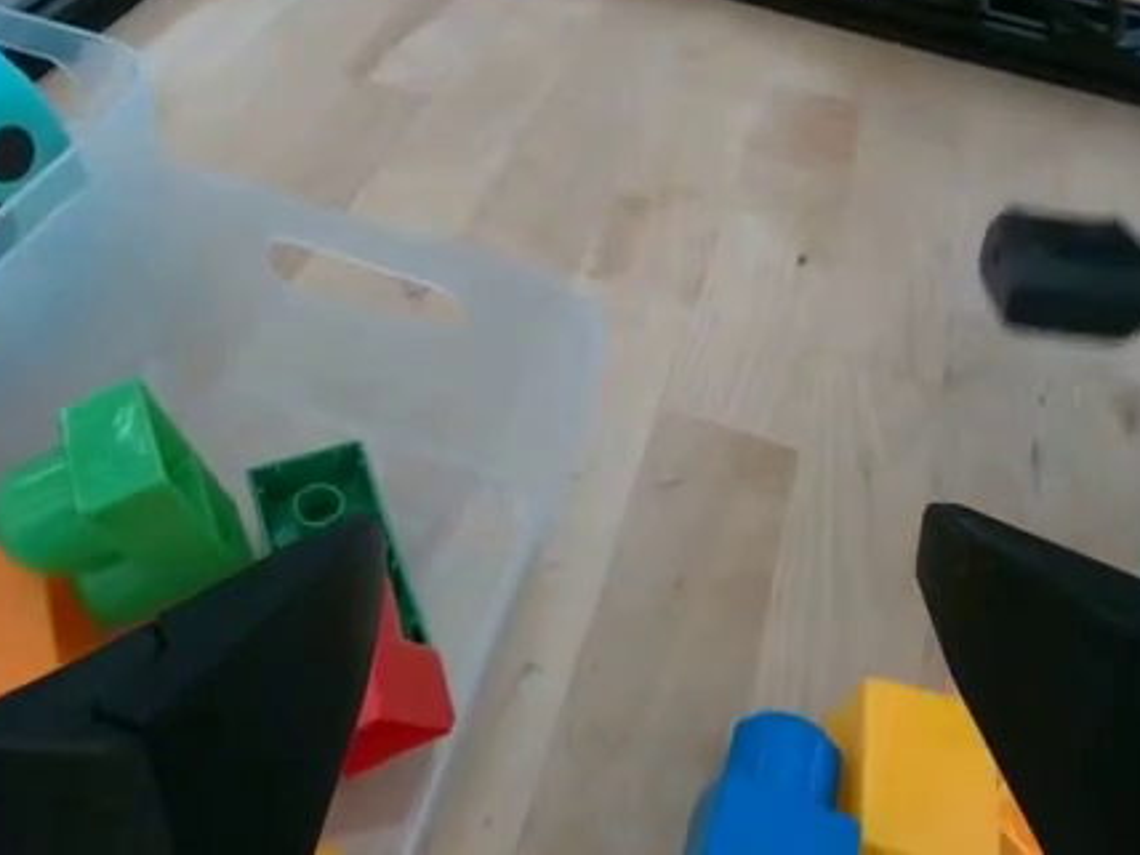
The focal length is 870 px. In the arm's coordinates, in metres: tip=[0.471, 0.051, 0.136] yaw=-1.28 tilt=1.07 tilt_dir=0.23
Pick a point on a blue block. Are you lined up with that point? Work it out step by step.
Blue block: at (763, 811)
Spot straight below the gripper: (543, 827)
Offset right in the picture ≈ 0.046 m
Offset up in the picture ≈ -0.002 m
Picture right, in the arm's axes = (cos(yaw), sin(yaw)) = (cos(-1.28), sin(-1.28)) = (0.287, -0.958)
Picture up, in the arm's axes = (-sin(yaw), cos(yaw)) = (0.958, 0.287)
Move = offset right × picture right + offset up × picture up = 0.046 × (0.287, -0.958) + (-0.002) × (0.958, 0.287) = (0.011, -0.045) m
Target = tip + move = (0.471, 0.051) + (0.011, -0.045) = (0.482, 0.006) m
Distance to move = √(0.011² + (-0.045)²) = 0.046 m
Lined up (within 0.02 m)? 0.046 ≥ 0.02, so no
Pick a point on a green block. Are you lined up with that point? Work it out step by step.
Green block: at (312, 486)
Spot straight below the gripper: (543, 827)
Offset right in the picture ≈ -0.067 m
Offset up in the picture ≈ 0.075 m
Picture right, in the arm's axes = (cos(yaw), sin(yaw)) = (cos(-1.28), sin(-1.28)) = (0.287, -0.958)
Picture up, in the arm's axes = (-sin(yaw), cos(yaw)) = (0.958, 0.287)
Move = offset right × picture right + offset up × picture up = -0.067 × (0.287, -0.958) + 0.075 × (0.958, 0.287) = (0.053, 0.086) m
Target = tip + move = (0.471, 0.051) + (0.053, 0.086) = (0.524, 0.137) m
Distance to move = √(0.053² + 0.086²) = 0.101 m
Lined up (within 0.02 m)? 0.101 ≥ 0.02, so no
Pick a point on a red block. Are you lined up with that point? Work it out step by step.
Red block: at (403, 717)
Spot straight below the gripper: (543, 827)
Offset right in the picture ≈ -0.034 m
Offset up in the picture ≈ 0.007 m
Picture right, in the arm's axes = (cos(yaw), sin(yaw)) = (cos(-1.28), sin(-1.28)) = (0.287, -0.958)
Picture up, in the arm's axes = (-sin(yaw), cos(yaw)) = (0.958, 0.287)
Move = offset right × picture right + offset up × picture up = -0.034 × (0.287, -0.958) + 0.007 × (0.958, 0.287) = (-0.003, 0.035) m
Target = tip + move = (0.471, 0.051) + (-0.003, 0.035) = (0.468, 0.086) m
Distance to move = √((-0.003)² + 0.035²) = 0.035 m
Lined up (within 0.02 m)? 0.035 ≥ 0.02, so no
